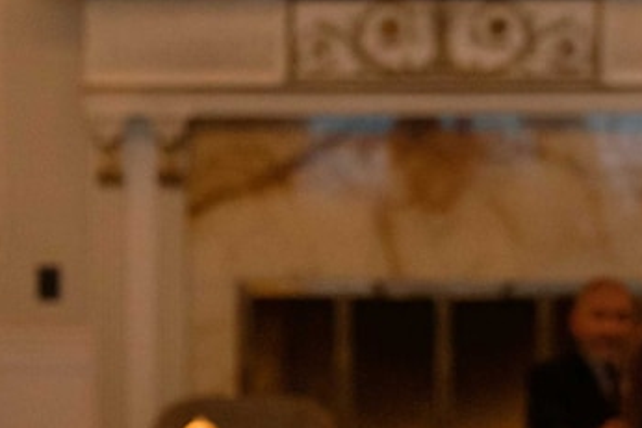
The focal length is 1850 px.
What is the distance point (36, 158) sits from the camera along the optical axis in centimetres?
644

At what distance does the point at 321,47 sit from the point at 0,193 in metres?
1.26

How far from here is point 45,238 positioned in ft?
21.2

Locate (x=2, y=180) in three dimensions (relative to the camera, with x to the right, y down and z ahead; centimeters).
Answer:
(-111, -12, 645)

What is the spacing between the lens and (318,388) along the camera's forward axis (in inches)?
256

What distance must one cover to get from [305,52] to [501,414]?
1.45 meters

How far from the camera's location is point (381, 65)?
615cm

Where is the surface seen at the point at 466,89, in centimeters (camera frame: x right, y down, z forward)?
(48, -41, 614)

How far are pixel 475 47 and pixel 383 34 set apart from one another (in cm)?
31

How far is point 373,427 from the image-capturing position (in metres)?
6.48

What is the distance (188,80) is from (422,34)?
0.80 meters

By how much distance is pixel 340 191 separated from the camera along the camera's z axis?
6.39 m

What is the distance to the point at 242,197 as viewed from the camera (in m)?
6.43

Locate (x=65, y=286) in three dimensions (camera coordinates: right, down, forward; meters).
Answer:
(-0.89, 0.25, 6.47)

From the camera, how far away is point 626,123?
6.22 m

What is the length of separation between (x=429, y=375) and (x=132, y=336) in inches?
41.1

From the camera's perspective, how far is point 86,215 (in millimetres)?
6446

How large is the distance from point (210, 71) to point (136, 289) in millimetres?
815
